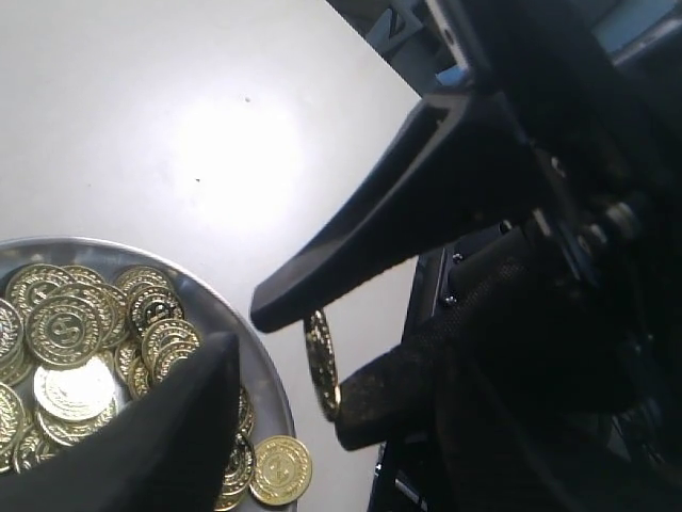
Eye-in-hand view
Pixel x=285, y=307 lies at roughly 0.14 m from the camera.
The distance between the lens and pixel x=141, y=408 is 0.08 m.
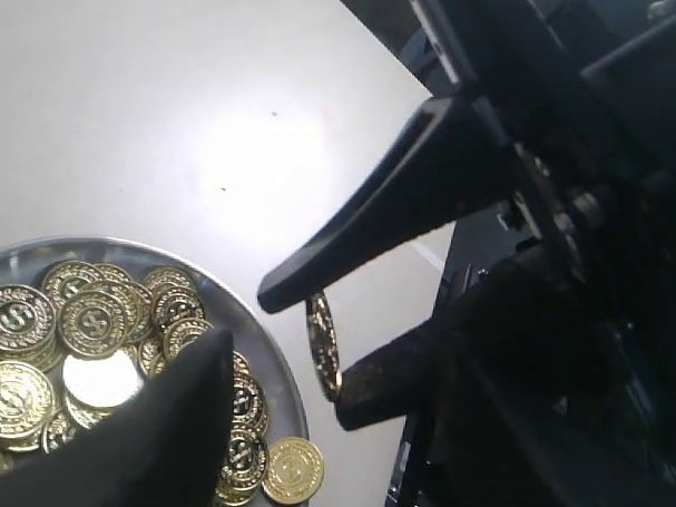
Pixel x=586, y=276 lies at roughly 0.14 m from the camera.
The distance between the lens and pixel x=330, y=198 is 0.49 m.
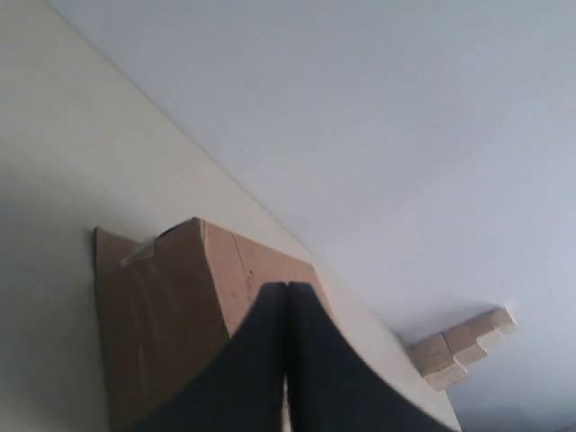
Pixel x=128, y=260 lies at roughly 0.33 m from the camera.
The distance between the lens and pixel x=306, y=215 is 0.80 m.
